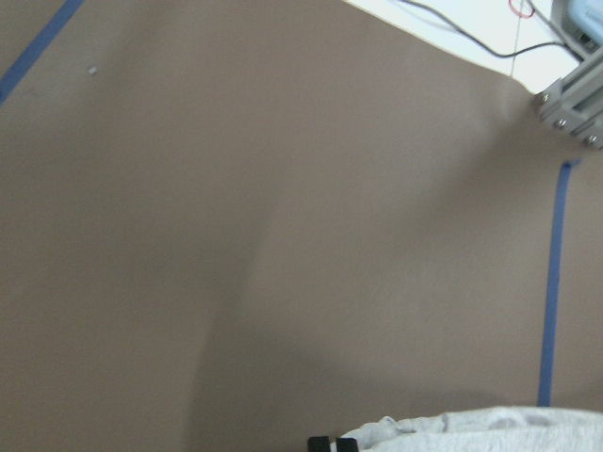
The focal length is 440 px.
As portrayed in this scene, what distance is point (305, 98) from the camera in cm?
32.7

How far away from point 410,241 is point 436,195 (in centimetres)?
4.6

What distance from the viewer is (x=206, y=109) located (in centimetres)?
30.2

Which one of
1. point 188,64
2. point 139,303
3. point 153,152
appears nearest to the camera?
point 139,303

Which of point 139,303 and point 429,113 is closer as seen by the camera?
point 139,303

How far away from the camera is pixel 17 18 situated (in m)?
0.288

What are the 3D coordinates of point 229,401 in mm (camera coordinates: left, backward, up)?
(40, -241, -95)

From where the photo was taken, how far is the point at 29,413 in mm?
215

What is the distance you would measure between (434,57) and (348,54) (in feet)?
0.267

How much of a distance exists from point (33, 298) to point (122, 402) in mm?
73

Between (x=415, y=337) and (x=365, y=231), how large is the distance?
7.7cm

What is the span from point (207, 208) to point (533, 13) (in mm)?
588

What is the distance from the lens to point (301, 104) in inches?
12.76

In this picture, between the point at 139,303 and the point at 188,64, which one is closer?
the point at 139,303

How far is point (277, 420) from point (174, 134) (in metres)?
0.189

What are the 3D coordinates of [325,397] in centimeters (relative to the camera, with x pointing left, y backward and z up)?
(-1.4, -25.5, -9.8)

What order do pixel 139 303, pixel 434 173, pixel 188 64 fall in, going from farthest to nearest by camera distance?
1. pixel 434 173
2. pixel 188 64
3. pixel 139 303

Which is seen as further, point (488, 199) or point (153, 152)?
point (488, 199)

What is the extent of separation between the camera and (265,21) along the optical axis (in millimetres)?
342

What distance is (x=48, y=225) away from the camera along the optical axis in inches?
9.78

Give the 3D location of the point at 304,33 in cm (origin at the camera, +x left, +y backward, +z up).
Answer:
(-0.2, -34.8, 15.5)

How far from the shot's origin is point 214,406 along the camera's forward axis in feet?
0.783

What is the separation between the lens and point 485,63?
55.3cm
